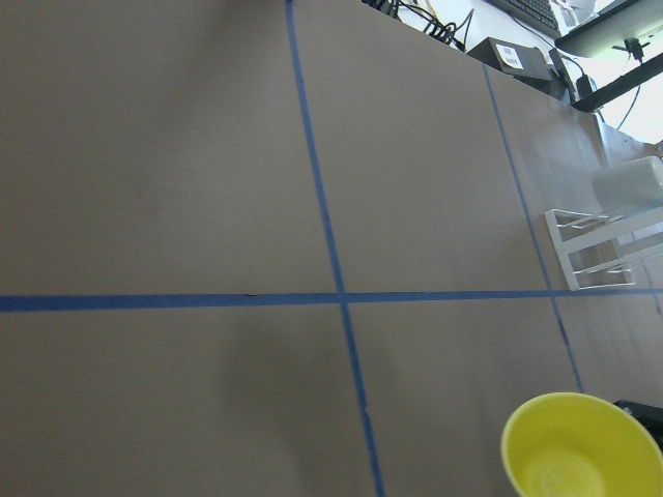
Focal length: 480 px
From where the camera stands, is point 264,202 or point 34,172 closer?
Point 34,172.
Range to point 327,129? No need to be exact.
519 mm.
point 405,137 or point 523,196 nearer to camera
Point 405,137.
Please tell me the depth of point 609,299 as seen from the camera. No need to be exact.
777 mm.
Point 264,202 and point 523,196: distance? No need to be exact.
457 mm.
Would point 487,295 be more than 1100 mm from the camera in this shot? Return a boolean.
False
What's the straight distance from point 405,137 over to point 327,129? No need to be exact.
125 mm.
